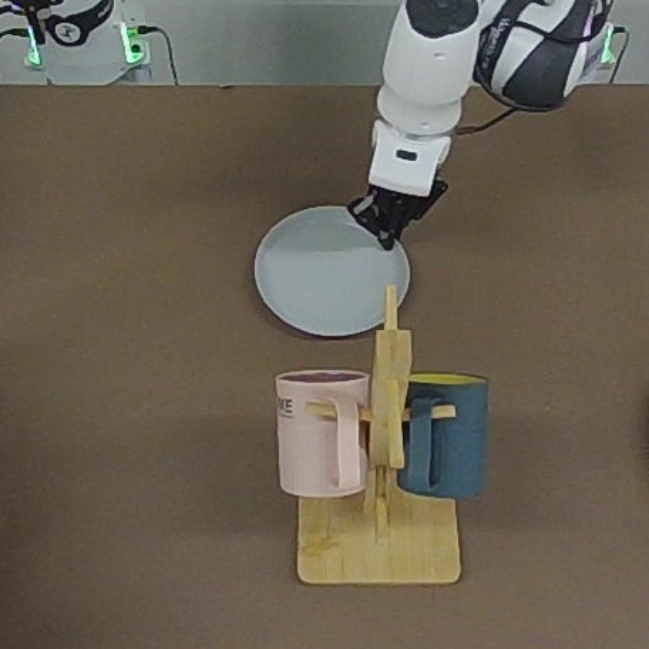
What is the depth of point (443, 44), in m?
0.804
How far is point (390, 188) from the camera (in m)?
0.889
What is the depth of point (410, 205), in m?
1.020
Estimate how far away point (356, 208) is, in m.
1.000
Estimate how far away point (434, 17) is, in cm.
80.4
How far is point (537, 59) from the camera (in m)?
0.854
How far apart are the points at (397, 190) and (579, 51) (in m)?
0.226
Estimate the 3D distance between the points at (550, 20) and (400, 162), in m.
0.202
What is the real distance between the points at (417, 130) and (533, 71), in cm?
12.6
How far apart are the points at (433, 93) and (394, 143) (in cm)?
7.6
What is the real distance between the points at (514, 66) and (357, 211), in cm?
24.5
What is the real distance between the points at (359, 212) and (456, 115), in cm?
17.0
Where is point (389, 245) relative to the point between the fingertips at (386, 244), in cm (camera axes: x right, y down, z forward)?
0.3, 0.2, -1.5
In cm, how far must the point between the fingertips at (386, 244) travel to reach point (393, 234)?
2.6
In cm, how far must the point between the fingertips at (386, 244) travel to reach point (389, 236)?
3.2
